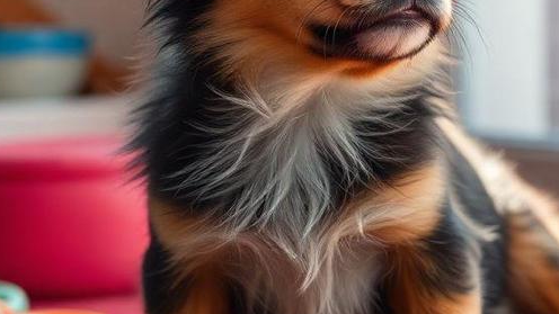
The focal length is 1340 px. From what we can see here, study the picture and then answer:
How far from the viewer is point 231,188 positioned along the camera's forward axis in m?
1.58

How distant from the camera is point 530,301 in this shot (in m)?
1.87

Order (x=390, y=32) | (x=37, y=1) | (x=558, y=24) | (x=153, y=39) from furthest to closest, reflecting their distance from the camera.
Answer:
(x=558, y=24)
(x=37, y=1)
(x=153, y=39)
(x=390, y=32)

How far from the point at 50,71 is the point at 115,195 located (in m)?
1.02

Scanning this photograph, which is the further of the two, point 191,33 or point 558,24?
point 558,24

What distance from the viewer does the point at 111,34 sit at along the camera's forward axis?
4.36m

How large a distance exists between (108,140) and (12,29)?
2.60 ft

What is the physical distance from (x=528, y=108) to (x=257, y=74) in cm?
243

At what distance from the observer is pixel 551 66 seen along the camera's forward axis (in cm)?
529

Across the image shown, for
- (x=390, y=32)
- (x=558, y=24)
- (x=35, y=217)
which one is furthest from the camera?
(x=558, y=24)

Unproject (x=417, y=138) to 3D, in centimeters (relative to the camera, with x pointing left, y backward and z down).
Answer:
(-17, -162, -2)

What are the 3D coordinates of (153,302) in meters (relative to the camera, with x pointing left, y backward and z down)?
(0.15, -1.64, 0.17)

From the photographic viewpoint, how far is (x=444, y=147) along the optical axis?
5.55 ft

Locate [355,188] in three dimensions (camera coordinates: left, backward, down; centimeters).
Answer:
(-9, -158, 4)

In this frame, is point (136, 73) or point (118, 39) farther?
point (118, 39)

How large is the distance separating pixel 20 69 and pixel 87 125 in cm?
23

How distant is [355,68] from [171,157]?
0.24 m

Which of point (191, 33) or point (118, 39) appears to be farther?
point (118, 39)

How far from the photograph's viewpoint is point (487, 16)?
381cm

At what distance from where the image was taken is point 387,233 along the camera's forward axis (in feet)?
5.20

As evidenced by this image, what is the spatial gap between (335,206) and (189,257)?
7.2 inches

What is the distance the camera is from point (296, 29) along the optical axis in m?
1.54

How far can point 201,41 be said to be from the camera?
162 centimetres
